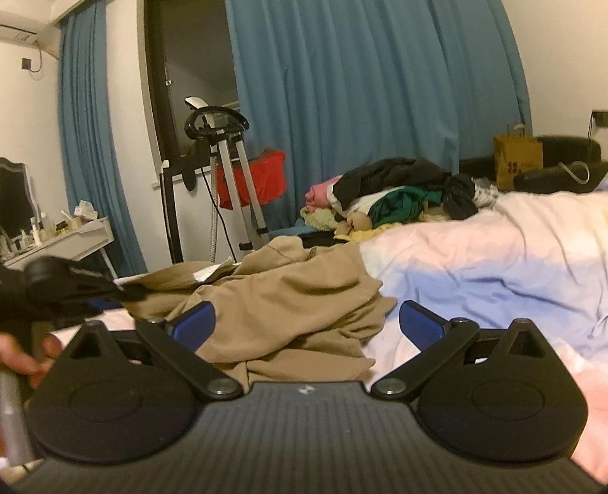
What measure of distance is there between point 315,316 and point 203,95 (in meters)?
1.86

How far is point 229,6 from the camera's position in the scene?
113.7cm

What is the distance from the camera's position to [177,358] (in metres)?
0.07

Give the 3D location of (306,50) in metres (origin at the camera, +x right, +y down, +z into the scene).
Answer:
(0.008, -1.032, 1.260)

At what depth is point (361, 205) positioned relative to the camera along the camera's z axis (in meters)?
1.06

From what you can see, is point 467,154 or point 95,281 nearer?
point 95,281

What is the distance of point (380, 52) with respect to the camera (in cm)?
124.8

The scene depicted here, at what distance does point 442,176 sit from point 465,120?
64.6 cm

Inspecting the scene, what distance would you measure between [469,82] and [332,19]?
861 mm

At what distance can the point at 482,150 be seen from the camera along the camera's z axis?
4.557ft

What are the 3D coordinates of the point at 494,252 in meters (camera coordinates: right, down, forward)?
(0.285, 0.010, 0.362)

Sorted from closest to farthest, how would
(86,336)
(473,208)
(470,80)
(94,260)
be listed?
(86,336), (473,208), (470,80), (94,260)

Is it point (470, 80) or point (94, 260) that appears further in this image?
point (94, 260)

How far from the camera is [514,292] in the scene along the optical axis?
280mm

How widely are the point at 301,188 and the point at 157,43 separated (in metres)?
1.52

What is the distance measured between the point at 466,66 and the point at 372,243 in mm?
1520

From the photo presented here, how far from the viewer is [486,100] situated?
1.29 metres

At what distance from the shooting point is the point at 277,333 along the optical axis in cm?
21.7

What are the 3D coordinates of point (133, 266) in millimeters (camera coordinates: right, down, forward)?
(-1233, 147, 1826)

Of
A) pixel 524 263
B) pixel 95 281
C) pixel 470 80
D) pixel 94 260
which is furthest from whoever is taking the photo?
pixel 94 260

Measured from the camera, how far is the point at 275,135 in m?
1.42

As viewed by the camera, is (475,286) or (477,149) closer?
(475,286)

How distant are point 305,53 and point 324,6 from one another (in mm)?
331
